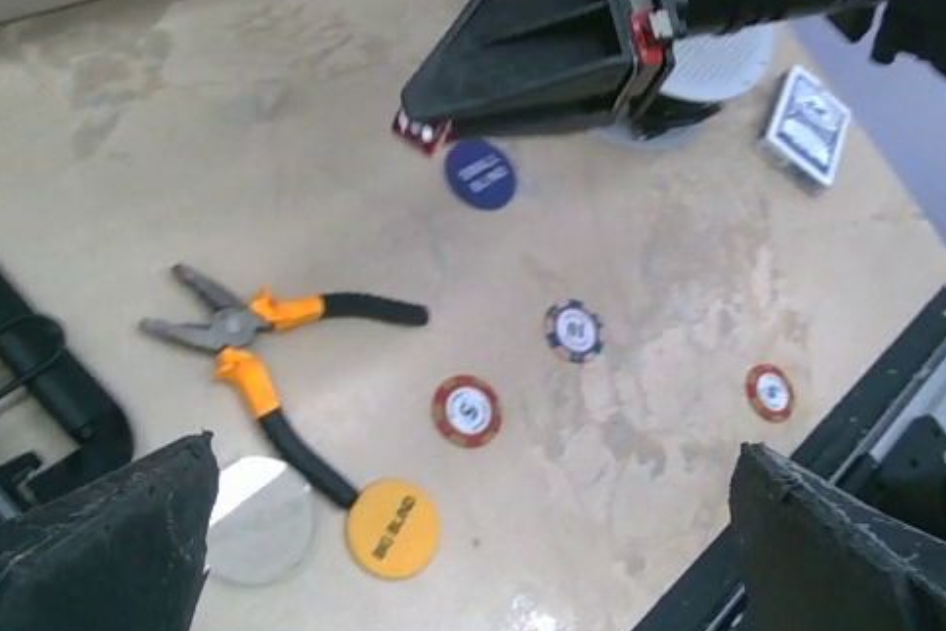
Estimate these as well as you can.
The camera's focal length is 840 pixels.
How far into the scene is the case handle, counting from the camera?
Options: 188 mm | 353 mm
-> 353 mm
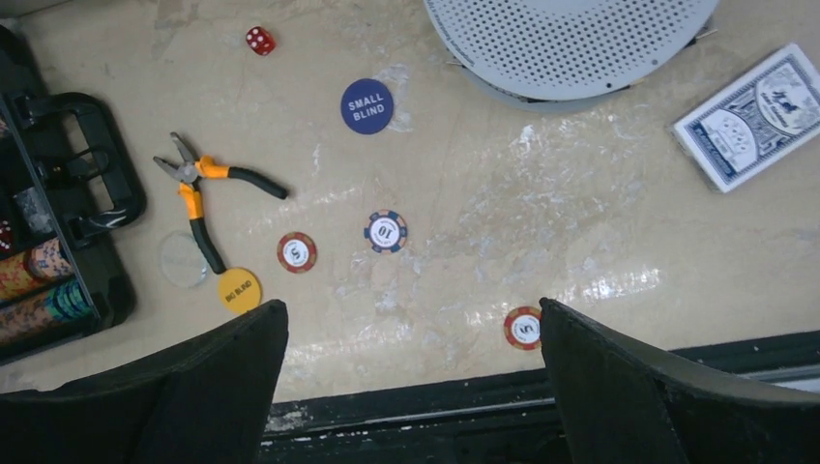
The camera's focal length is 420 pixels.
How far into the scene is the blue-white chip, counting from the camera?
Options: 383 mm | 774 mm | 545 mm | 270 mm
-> 383 mm
